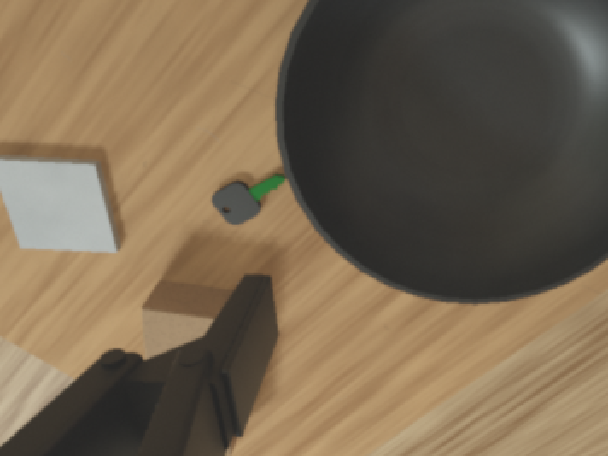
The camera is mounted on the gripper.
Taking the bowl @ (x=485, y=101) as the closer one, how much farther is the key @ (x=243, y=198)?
approximately 4.9 cm
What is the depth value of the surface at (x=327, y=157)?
approximately 26.5 cm
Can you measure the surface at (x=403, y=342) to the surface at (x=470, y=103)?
approximately 14.9 cm
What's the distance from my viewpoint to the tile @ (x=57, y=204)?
approximately 32.7 cm
